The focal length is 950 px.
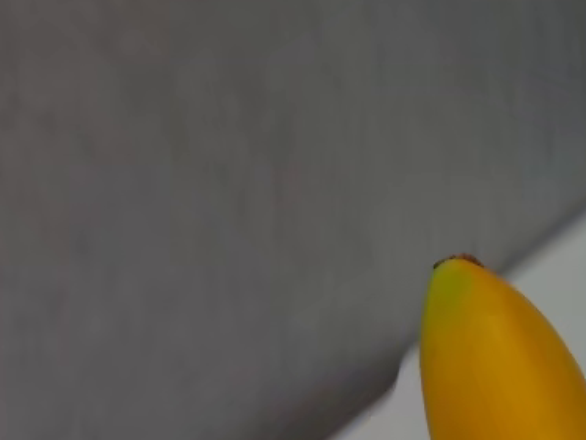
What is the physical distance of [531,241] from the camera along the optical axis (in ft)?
2.614

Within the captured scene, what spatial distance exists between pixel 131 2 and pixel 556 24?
391 mm

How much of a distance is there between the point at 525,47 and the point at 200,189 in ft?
1.059

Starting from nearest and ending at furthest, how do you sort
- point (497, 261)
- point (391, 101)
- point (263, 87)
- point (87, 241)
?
1. point (87, 241)
2. point (263, 87)
3. point (391, 101)
4. point (497, 261)

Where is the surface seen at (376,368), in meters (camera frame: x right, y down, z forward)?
(0.061, 0.109, 0.695)

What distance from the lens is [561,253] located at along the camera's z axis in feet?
2.513

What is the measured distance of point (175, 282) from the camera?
572mm

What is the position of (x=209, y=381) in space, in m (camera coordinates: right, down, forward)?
(-0.052, 0.100, 0.598)

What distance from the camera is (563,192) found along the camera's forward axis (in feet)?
2.683

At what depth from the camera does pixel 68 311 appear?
0.531 m

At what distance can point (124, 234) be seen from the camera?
0.547m

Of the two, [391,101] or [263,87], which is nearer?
[263,87]

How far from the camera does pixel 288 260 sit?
0.627 metres

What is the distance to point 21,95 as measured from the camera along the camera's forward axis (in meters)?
0.500

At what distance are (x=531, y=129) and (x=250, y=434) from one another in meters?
0.343

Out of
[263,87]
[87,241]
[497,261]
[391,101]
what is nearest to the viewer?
[87,241]

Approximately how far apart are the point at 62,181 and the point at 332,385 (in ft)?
0.825

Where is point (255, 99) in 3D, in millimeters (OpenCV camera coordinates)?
(-23, -74, 594)

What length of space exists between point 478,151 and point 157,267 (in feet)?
0.960

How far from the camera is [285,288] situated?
628 mm

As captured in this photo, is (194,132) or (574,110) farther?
(574,110)

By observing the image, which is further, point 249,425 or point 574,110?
point 574,110

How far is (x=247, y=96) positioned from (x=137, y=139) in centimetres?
8.0
